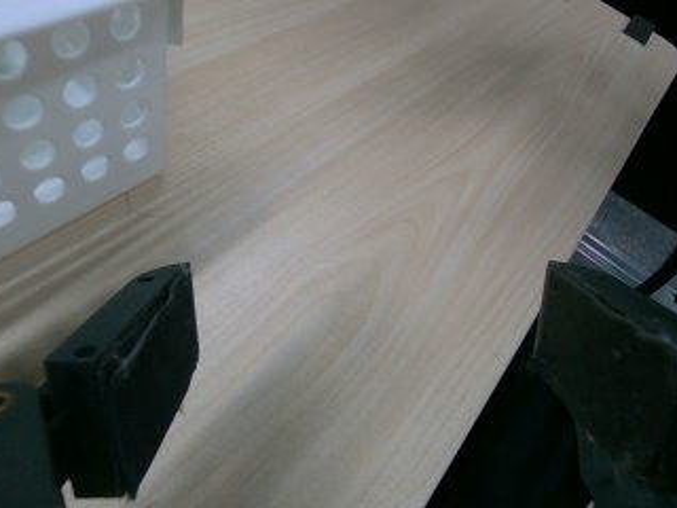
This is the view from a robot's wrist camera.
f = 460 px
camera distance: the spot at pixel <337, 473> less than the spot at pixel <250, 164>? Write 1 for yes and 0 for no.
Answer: 1
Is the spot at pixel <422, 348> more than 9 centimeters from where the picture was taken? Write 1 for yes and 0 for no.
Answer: 1
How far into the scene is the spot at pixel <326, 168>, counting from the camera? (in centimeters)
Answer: ~20.3 centimeters
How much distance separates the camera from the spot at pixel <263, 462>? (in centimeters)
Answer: ~13.1 centimeters
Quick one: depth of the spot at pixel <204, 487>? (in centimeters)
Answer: ~12.3 centimeters
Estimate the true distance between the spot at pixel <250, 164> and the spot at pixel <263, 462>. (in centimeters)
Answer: ~11.7 centimeters
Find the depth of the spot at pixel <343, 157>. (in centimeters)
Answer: ~21.0 centimeters
